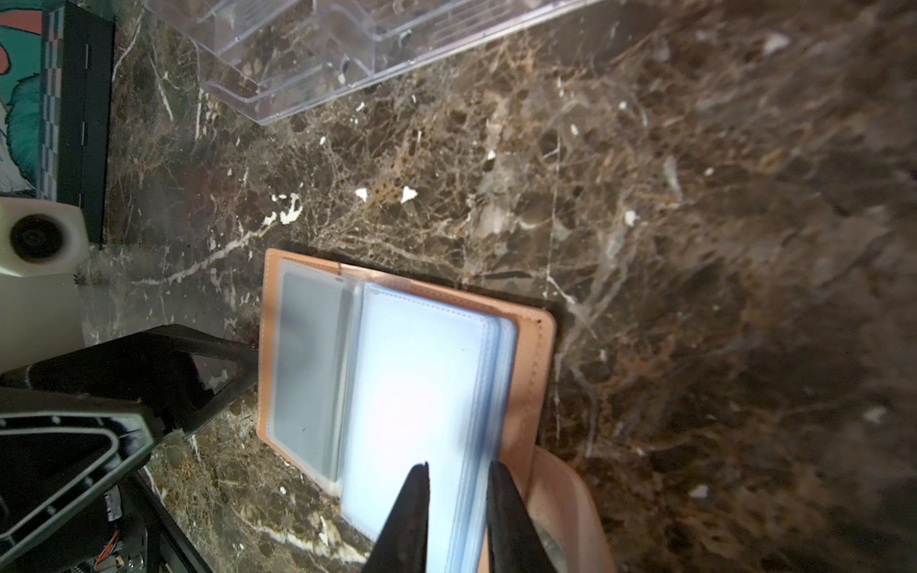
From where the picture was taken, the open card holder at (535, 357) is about 10.2 centimeters away.
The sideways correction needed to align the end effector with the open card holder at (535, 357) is 2.5 centimeters right.
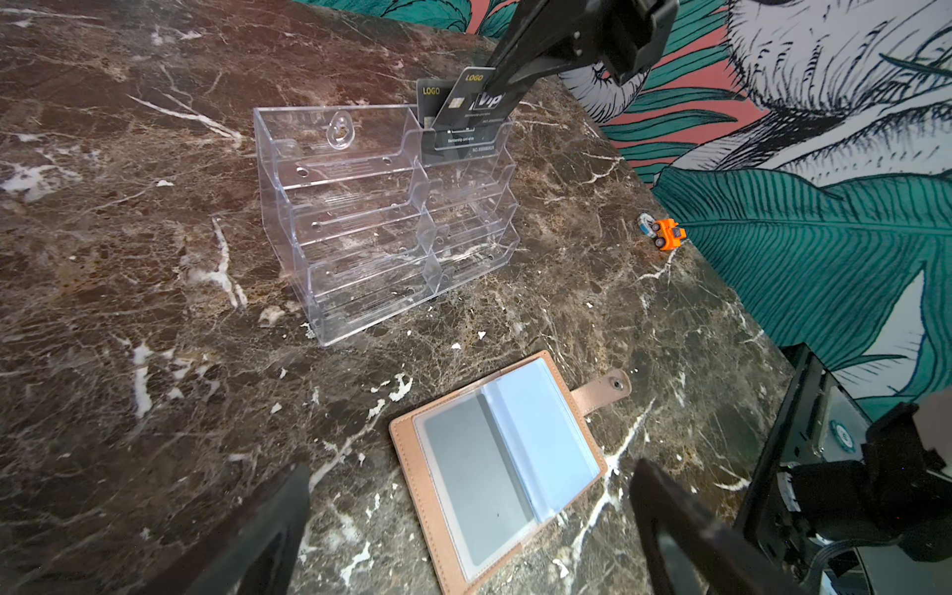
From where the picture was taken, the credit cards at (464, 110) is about 25.8 centimeters away.
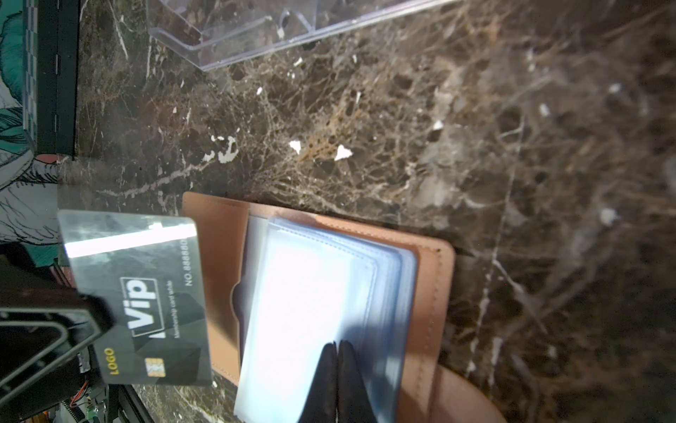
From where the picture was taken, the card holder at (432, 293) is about 8.0 centimeters away.
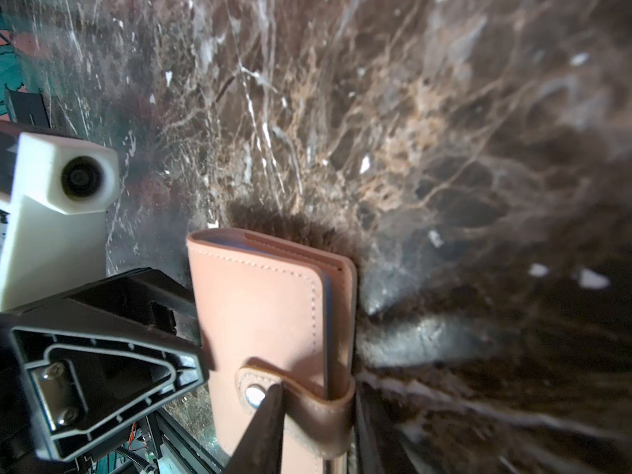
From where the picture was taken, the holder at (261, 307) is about 9.2 centimeters away.
